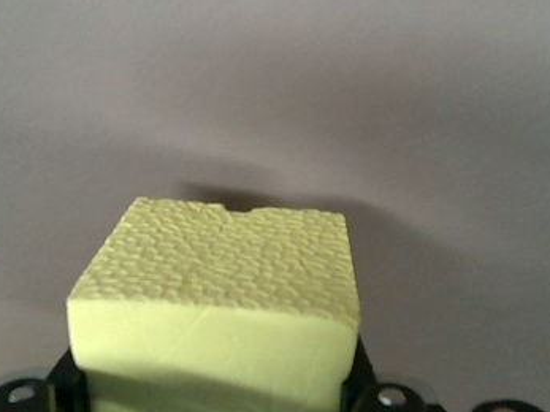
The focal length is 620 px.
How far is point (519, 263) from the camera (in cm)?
20.7
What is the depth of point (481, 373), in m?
0.217
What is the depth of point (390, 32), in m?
0.194
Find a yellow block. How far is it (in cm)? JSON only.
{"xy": [213, 317], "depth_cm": 12.3}
